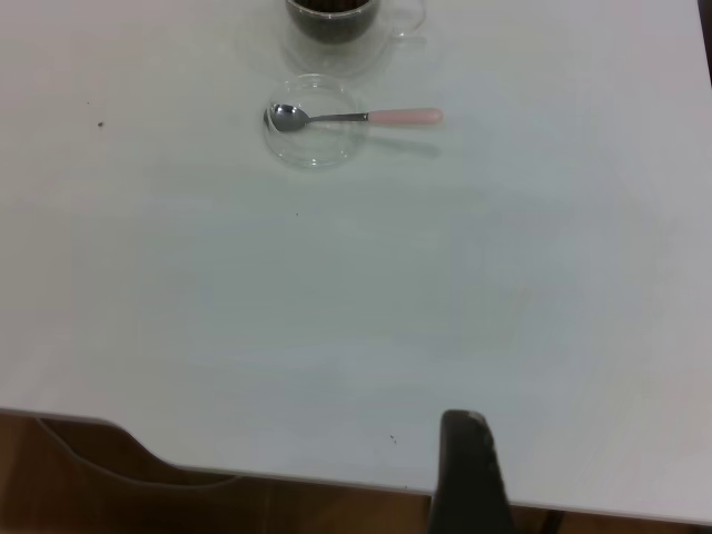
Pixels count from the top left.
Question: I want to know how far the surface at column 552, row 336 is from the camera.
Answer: 19.4 inches

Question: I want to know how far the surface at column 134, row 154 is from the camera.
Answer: 21.8 inches

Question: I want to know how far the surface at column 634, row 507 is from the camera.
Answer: 17.4 inches

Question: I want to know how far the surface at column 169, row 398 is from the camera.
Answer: 18.5 inches

